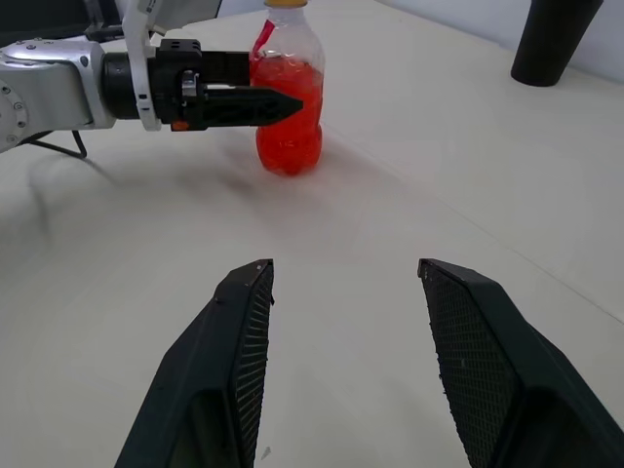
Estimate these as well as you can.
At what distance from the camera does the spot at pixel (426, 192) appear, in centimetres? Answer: It's about 33.9 centimetres away.
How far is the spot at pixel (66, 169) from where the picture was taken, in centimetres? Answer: 36.2 centimetres, roughly.
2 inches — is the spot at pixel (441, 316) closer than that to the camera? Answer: Nope
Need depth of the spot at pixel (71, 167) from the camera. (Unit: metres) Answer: I'd say 0.365 metres.
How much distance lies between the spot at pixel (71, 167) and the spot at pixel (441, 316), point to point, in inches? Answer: Close to 15.2 inches.
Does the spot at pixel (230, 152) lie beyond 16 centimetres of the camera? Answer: Yep
